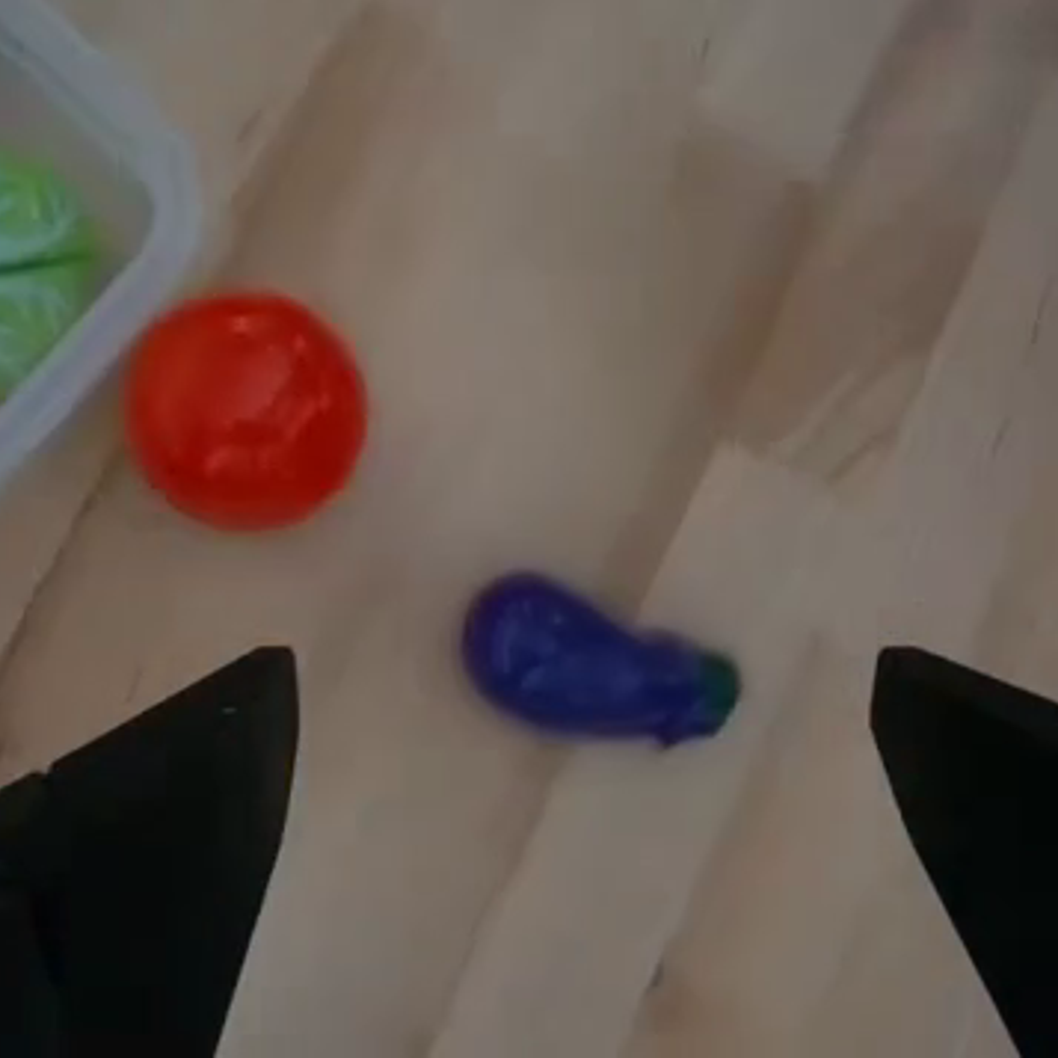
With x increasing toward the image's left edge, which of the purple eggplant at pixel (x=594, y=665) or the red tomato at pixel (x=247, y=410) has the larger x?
The red tomato.

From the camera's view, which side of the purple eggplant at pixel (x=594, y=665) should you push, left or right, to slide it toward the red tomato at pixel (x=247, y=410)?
Right.

